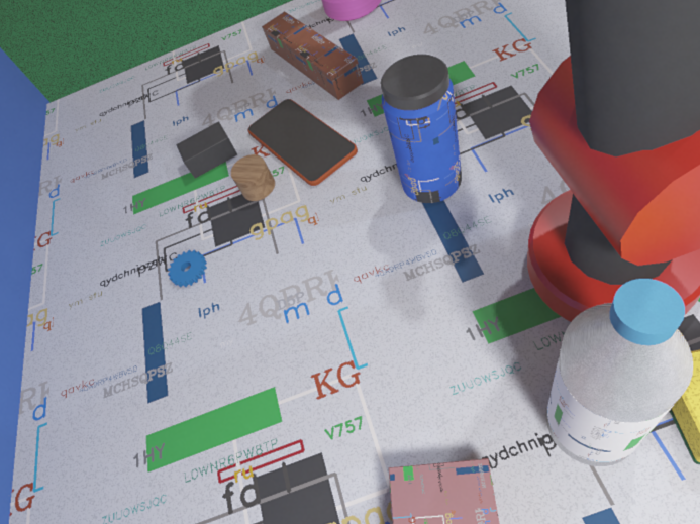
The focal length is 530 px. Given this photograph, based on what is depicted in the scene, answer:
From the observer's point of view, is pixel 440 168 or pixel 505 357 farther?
pixel 440 168

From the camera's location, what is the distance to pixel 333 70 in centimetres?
66.6

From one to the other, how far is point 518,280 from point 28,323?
21.79 inches

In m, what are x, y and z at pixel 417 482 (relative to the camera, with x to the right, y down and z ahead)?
(0.051, 0.166, 0.394)

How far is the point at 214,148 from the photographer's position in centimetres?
66.1

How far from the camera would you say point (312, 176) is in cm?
62.0

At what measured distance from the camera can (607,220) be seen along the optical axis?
0.331 m

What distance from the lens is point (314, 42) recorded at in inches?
27.84

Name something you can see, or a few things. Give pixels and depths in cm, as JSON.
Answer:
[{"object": "gear", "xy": [191, 273], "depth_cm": 58.5}, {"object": "phone", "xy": [302, 141], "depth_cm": 65.6}, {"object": "box", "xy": [206, 149], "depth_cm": 65.7}]

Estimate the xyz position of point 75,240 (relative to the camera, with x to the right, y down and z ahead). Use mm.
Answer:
(-354, -27, 673)

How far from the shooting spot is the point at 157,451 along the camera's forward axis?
488 millimetres

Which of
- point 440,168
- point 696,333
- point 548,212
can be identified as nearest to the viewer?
point 696,333

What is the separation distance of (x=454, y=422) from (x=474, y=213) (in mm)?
217

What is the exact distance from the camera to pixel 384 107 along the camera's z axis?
1.570 ft

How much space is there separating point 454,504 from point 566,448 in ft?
0.312

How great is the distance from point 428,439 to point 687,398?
0.191 m

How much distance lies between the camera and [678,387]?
0.917 feet

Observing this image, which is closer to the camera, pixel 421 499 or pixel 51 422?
pixel 421 499
